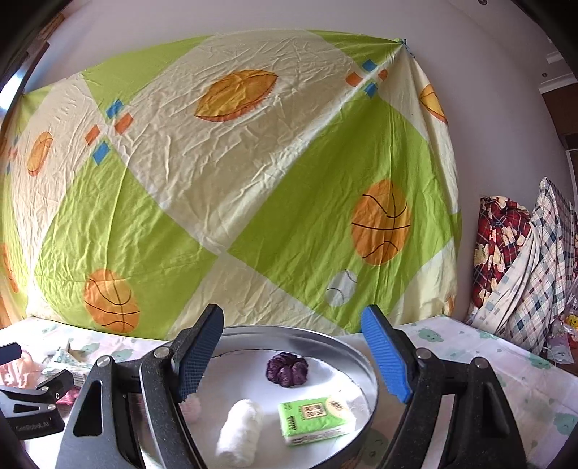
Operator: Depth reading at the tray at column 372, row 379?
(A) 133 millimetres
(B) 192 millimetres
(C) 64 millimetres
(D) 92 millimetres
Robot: (B) 192 millimetres
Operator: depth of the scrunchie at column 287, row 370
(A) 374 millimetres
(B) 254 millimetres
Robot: (B) 254 millimetres
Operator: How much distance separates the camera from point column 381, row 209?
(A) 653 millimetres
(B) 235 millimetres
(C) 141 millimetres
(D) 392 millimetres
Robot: (D) 392 millimetres
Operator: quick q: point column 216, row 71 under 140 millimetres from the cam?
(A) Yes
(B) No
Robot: (B) No
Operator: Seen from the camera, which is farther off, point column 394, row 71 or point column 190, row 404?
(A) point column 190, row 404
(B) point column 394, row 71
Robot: (B) point column 394, row 71
